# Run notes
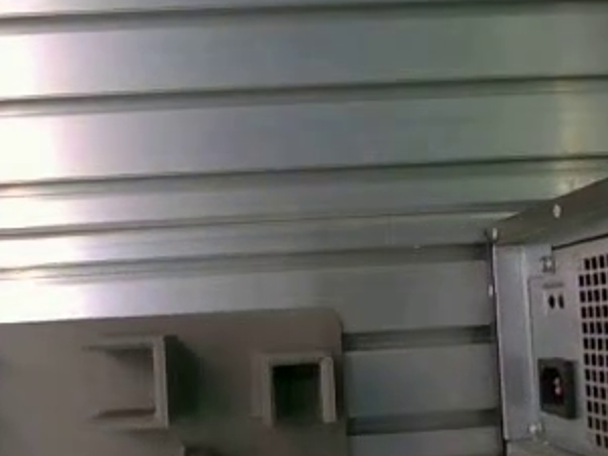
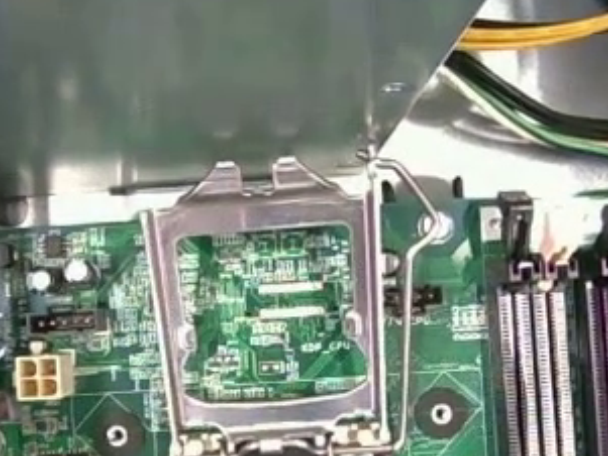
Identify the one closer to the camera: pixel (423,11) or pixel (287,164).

pixel (423,11)

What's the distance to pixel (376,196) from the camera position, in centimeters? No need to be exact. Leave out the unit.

16

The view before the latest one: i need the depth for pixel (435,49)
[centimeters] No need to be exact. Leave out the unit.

40

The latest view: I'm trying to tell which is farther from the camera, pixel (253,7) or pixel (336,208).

pixel (336,208)

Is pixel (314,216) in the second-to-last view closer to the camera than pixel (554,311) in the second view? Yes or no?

No.

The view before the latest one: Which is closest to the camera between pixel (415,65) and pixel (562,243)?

pixel (562,243)

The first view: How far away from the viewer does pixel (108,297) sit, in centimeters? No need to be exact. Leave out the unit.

37

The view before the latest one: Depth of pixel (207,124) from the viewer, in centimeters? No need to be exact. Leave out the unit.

39

